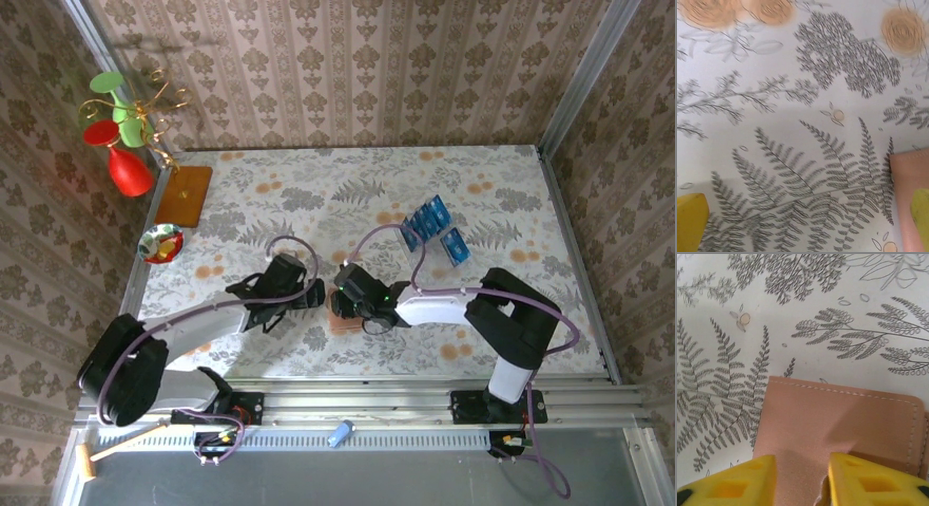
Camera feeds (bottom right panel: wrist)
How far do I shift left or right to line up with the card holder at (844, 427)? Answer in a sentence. Laterally, the card holder at (844, 427) lies away from the gripper tips by 1.8 cm to the right.
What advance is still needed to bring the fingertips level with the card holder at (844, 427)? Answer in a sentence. Moving straight along its axis, the tool tip reaches the level of the card holder at (844, 427) after 1.0 cm.
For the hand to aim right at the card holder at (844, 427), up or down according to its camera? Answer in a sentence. Seen from the hand camera, aiming at the card holder at (844, 427) calls for a shift up.
